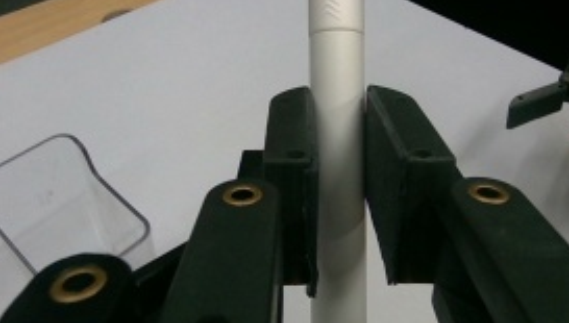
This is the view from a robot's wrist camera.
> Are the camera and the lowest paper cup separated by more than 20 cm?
not found
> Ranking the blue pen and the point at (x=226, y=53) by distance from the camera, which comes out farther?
not in frame
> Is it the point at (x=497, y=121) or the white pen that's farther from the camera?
the point at (x=497, y=121)
